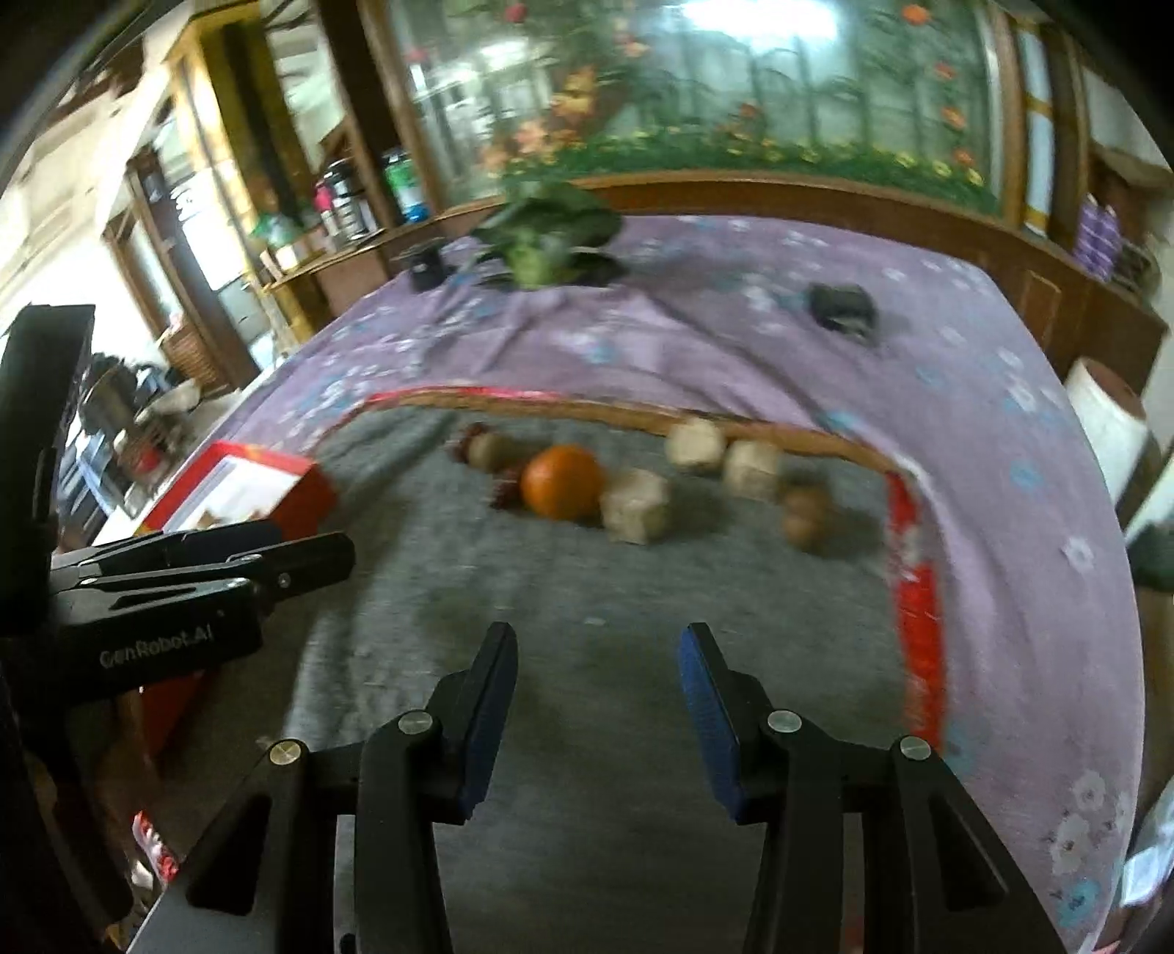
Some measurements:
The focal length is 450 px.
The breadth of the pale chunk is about 3 cm.
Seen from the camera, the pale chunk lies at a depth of 18 cm.
